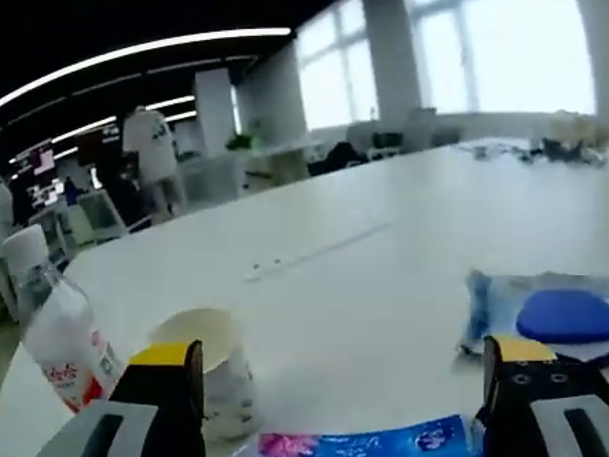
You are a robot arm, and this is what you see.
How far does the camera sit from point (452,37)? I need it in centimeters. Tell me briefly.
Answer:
Seen from the camera, point (452,37) lies at a depth of 196.2 cm.
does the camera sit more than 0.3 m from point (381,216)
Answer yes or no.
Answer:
yes
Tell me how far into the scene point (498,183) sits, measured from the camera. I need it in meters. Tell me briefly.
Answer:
In this image, the depth of point (498,183) is roughly 0.615 m.
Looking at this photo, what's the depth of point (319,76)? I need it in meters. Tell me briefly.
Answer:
Point (319,76) has a depth from the camera of 3.910 m.
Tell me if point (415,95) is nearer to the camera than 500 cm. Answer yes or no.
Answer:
yes
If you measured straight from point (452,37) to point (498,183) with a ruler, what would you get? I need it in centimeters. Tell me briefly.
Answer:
The distance of point (452,37) from point (498,183) is about 224.8 cm.
